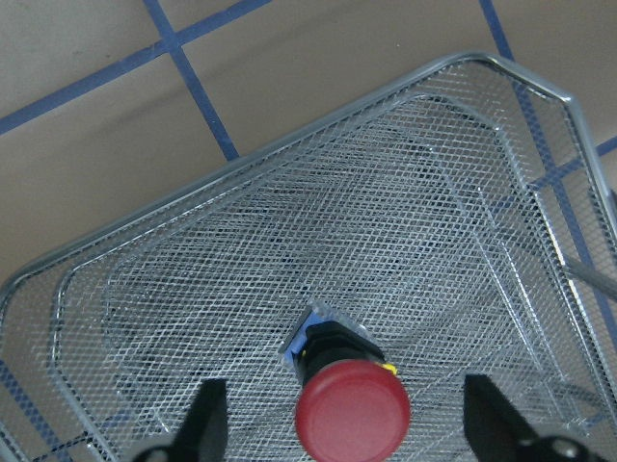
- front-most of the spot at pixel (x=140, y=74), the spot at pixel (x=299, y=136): spot at pixel (x=299, y=136)
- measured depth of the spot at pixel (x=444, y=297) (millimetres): 328
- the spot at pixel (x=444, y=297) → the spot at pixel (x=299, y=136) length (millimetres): 193
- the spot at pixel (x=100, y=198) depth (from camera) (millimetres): 340
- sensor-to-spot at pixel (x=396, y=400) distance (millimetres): 173
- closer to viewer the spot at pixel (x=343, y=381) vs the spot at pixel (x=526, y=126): spot at pixel (x=343, y=381)
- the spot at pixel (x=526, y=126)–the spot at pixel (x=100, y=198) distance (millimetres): 350
